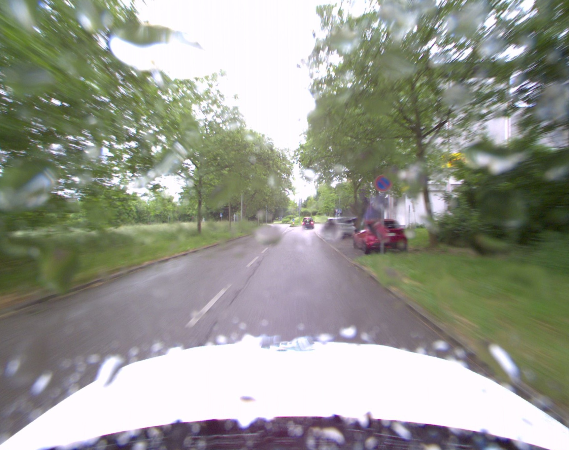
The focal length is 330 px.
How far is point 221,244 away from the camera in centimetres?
2200

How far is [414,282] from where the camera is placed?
20.8 feet

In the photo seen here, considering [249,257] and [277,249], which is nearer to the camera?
[249,257]

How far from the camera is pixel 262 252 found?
15465 mm

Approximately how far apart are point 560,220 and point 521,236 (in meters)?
1.65

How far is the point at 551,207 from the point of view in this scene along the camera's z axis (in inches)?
469

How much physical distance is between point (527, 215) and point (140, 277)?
13802 mm

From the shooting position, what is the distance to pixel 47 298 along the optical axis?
6616 millimetres

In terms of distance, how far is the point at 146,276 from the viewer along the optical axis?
905 cm

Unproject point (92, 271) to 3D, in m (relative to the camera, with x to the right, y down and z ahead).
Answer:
(-5.16, 1.22, 8.78)

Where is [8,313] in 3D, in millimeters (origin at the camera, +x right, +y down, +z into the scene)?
(-4769, 1499, 5646)

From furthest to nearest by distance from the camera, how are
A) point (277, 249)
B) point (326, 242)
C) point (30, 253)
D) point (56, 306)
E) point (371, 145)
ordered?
point (371, 145) > point (326, 242) > point (277, 249) > point (30, 253) > point (56, 306)

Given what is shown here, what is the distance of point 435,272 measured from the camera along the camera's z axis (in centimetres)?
747

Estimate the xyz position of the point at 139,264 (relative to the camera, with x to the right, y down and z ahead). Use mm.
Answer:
(-4823, 1295, 10823)

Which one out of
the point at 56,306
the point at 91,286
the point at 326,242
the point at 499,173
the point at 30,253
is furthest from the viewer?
the point at 326,242

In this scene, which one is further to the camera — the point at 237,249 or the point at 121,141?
the point at 237,249

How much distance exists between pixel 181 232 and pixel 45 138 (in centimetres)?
1709

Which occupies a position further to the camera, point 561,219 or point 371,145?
point 371,145

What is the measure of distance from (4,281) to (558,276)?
11.9 meters

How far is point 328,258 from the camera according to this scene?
12.1 meters

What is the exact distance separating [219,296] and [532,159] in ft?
47.2

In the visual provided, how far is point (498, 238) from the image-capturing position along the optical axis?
1487 centimetres

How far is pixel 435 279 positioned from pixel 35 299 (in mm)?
8045
